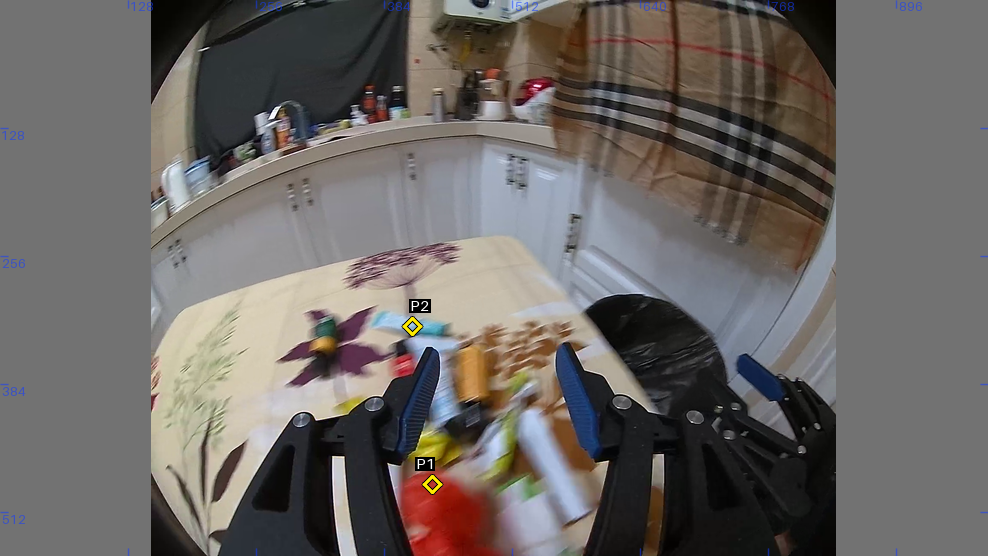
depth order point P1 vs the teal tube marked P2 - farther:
teal tube marked P2
